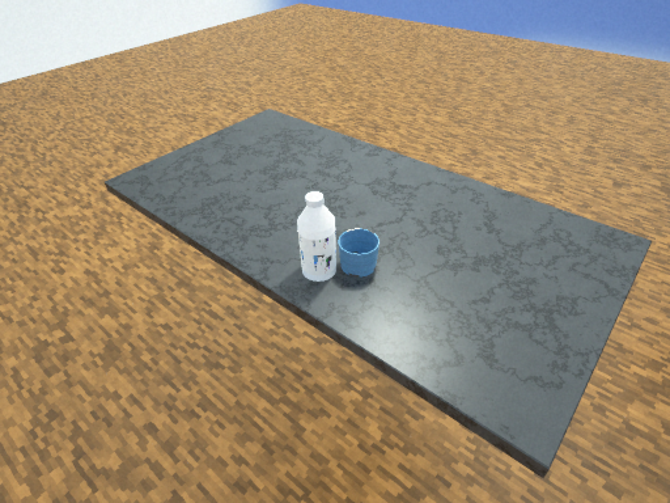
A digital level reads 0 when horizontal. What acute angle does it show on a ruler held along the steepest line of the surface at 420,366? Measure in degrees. 0°
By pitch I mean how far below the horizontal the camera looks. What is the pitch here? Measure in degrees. 41°
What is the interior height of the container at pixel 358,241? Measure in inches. 2.2 inches
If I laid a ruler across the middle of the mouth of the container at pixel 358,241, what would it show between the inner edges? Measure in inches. 2.8 inches
